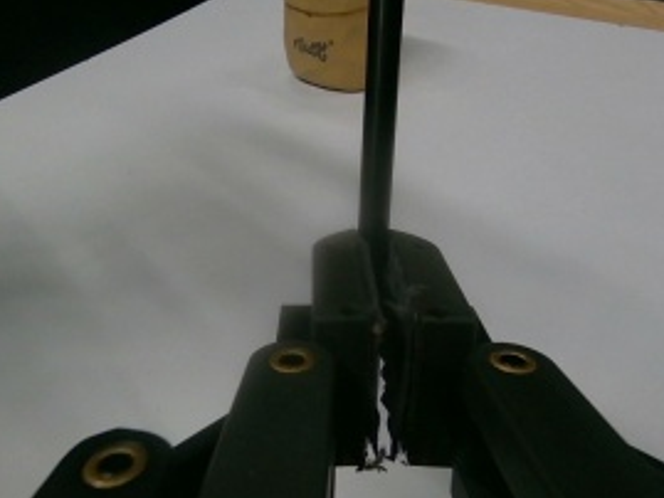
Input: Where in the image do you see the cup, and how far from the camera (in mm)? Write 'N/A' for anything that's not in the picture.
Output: (327, 20), 355 millimetres
